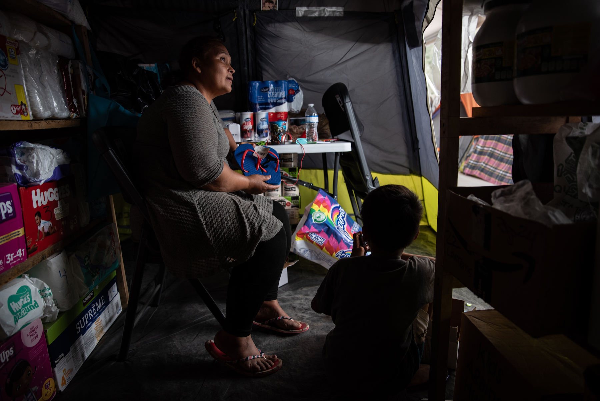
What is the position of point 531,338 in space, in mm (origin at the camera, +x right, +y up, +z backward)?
(499, -298, -749)

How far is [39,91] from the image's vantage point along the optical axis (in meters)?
1.12

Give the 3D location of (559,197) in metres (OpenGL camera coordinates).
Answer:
(0.51, 0.01, -0.68)

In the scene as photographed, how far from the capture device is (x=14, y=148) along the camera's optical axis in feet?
3.19

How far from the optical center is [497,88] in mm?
654

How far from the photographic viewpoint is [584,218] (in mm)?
584

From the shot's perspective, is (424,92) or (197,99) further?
(424,92)

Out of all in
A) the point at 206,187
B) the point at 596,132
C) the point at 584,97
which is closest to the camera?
the point at 584,97

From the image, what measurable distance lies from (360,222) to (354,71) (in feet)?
3.88

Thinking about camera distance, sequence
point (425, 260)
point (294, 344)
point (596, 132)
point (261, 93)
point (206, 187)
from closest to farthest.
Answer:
point (596, 132) → point (425, 260) → point (206, 187) → point (294, 344) → point (261, 93)

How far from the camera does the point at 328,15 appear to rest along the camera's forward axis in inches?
96.9

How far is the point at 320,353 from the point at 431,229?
1688 millimetres

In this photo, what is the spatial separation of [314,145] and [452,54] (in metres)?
1.16

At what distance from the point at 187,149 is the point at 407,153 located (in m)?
2.10

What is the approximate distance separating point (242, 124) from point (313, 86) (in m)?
0.81

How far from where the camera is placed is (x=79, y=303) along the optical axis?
1246 millimetres

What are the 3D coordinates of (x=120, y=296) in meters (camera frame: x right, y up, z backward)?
(-0.84, -0.45, -1.63)

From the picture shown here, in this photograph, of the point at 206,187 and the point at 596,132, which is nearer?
the point at 596,132

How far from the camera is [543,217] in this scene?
0.52 metres

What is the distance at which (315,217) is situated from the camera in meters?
1.76

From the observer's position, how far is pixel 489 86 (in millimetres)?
663

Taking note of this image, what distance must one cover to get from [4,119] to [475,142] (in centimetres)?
474

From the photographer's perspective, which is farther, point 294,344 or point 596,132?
point 294,344
